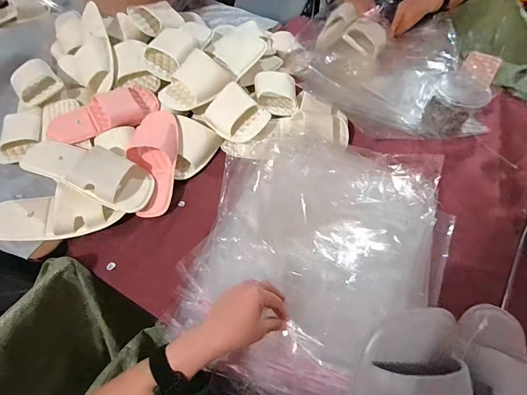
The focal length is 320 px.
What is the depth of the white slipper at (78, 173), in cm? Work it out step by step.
Opposite edges: (31, 147), (150, 200)
Real size parallel to the image plane ≈ 25.7 cm
Size in pixels = √((150 - 31)² + (200 - 147)²) = 130 px
Distance from the camera = focal length · real size / size in pixels = 320 · 25.7 / 130 = 63.3 cm
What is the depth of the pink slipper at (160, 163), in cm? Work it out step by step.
Opposite edges: (160, 109), (142, 218)
Real size parallel to the image plane ≈ 23.0 cm
Size in pixels = √((160 - 142)² + (218 - 109)²) = 110 px
Distance from the camera = focal length · real size / size in pixels = 320 · 23.0 / 110 = 66.9 cm
